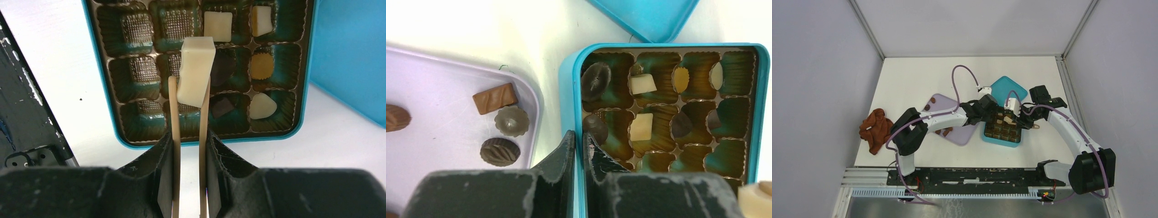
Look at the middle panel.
In terms of depth, which comes first from the camera: the teal box seen at (x=570, y=90) or the lilac tray seen at (x=440, y=82)?

the teal box

Could you tell me the width of the mid-brown bar seen at (x=495, y=98), in centimeters?

roughly 1.9 cm

Let me know the length of the mid-brown bar seen at (x=495, y=98). (in centimeters)

roughly 3.6 cm

